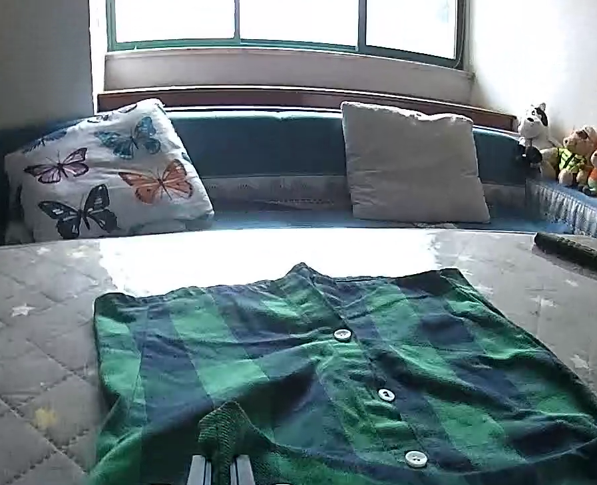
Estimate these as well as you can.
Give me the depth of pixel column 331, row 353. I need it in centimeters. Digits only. 36
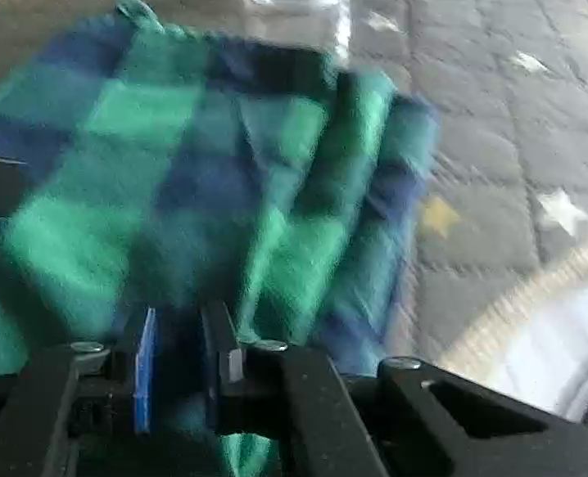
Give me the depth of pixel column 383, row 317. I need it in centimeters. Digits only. 20
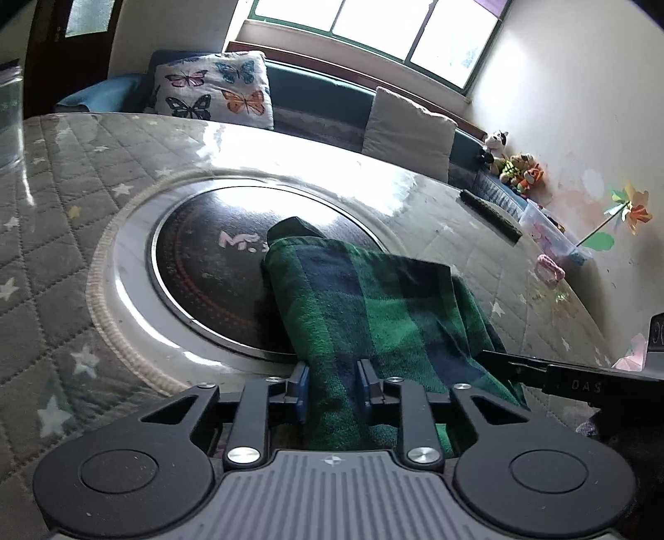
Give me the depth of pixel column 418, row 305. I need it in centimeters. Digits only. 22
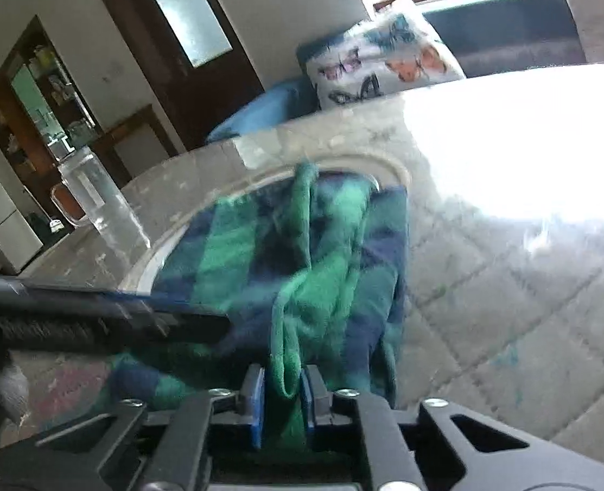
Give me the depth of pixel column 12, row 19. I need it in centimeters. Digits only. 257
